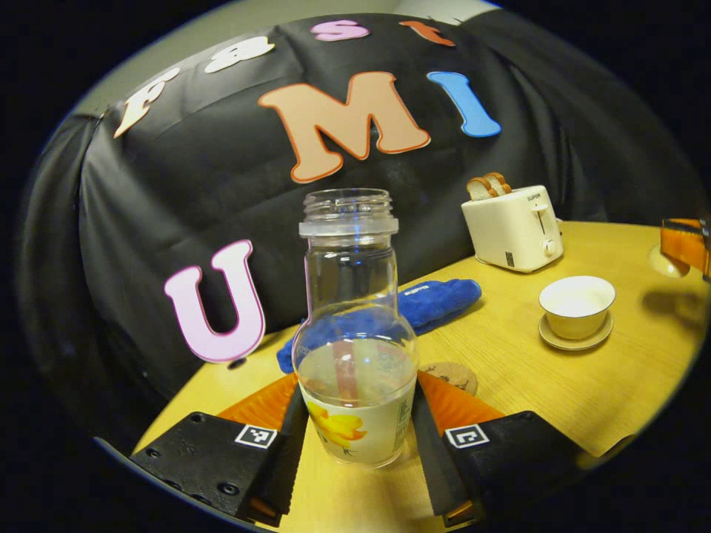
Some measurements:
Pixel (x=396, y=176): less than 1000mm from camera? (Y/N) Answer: Y
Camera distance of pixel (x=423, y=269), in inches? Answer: 24.1in
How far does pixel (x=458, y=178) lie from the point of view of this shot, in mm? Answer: 560mm
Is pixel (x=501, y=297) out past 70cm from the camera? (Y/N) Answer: N
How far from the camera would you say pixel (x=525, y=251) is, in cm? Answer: 36.6cm
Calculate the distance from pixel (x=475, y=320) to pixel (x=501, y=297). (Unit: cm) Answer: 8.6cm
